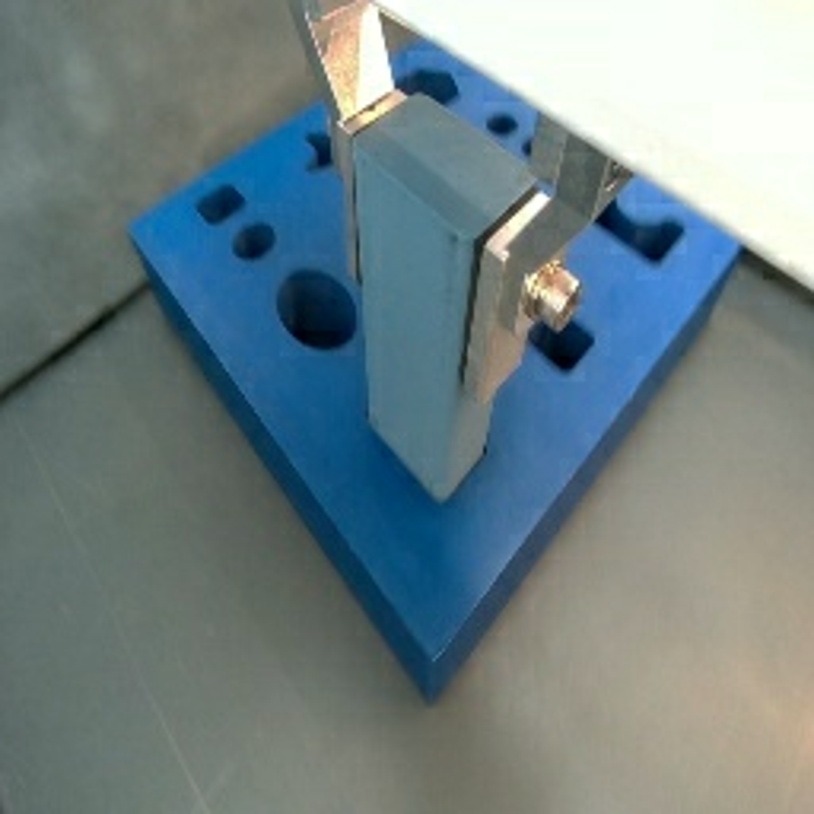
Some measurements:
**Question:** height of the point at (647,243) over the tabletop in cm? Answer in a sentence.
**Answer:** Its height is 4 cm.

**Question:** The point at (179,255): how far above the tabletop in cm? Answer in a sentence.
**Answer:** It's 5 cm up.

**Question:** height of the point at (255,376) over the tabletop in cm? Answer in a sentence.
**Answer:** Its height is 5 cm.

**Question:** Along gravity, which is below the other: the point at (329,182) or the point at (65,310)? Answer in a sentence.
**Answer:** It's the point at (65,310).

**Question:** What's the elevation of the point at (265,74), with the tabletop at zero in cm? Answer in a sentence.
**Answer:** It's 4 cm up.

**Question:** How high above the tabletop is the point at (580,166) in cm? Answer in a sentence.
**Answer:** Its height is 15 cm.

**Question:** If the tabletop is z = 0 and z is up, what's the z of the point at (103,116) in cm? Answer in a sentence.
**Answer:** Its height is 6 cm.

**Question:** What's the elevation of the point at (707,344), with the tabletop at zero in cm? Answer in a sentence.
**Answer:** It's 0 cm up.

